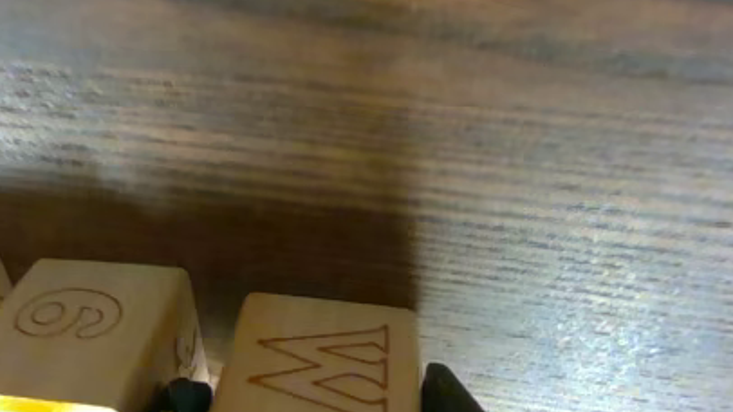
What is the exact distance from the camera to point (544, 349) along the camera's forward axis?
0.11 m

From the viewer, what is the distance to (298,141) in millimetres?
88

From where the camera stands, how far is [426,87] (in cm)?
8.3

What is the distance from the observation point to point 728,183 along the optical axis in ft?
0.29

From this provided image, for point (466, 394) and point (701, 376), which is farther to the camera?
point (701, 376)

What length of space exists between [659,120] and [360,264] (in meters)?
0.05

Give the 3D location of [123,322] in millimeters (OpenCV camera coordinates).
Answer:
(-38, 18, 88)

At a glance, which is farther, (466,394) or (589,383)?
(589,383)

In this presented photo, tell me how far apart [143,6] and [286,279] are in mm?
50

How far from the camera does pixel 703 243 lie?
94 millimetres

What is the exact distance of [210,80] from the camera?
8.4 cm

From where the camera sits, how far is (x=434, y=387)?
0.268 ft

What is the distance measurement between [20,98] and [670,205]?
0.10 metres

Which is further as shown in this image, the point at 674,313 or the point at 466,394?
the point at 674,313

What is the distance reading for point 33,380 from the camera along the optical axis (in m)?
0.08

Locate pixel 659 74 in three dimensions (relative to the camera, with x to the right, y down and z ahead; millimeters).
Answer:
(38, -17, 81)

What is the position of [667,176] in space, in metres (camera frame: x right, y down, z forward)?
(0.042, -0.004, 0.088)

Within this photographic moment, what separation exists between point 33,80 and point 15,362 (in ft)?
0.14

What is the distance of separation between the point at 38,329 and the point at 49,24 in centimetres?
4.6

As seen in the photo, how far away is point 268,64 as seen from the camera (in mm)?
82
